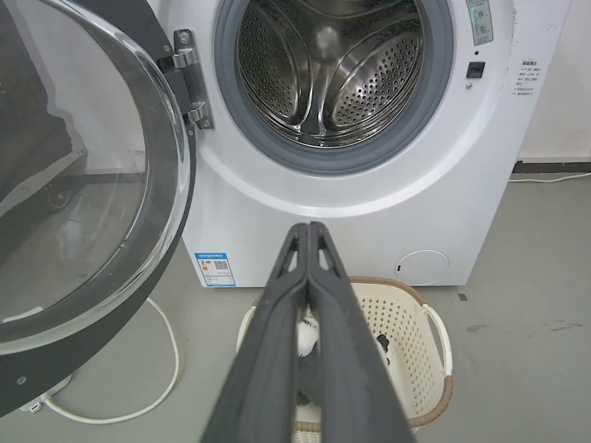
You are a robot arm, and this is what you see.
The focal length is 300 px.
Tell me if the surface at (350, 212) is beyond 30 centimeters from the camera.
yes

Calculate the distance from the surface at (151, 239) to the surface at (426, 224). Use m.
0.455

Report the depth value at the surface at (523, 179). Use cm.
100.6

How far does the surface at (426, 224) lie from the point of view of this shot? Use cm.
55.0

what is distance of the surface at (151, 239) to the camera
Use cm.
34.8

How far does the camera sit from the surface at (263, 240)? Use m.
0.608

